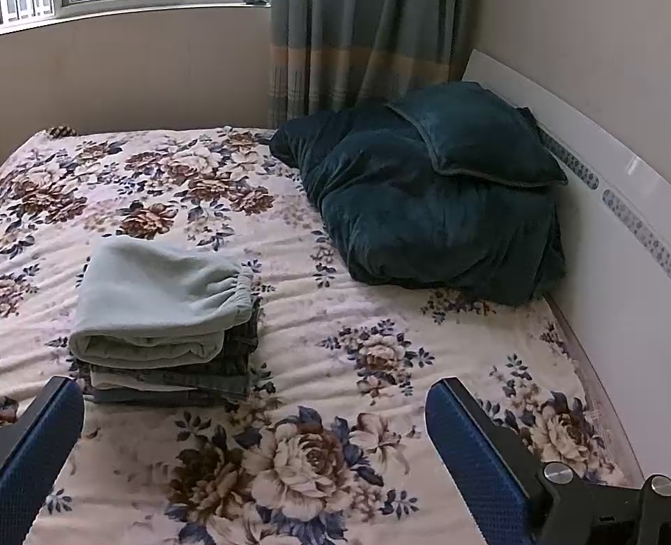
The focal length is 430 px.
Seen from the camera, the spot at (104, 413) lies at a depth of 63 centimetres.
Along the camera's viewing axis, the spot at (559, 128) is 107 centimetres out.
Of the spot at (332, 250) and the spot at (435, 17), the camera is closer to the spot at (332, 250).
